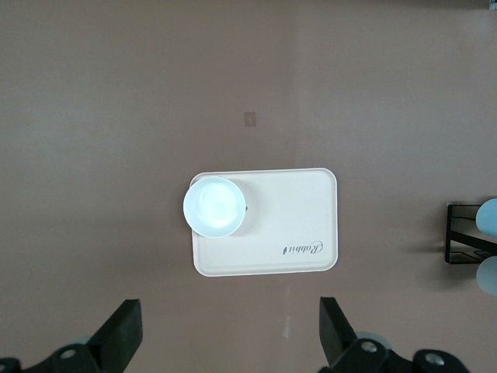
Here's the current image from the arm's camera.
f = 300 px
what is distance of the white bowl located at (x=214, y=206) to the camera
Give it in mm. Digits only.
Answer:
608
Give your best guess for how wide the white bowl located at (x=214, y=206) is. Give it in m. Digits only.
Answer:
0.119
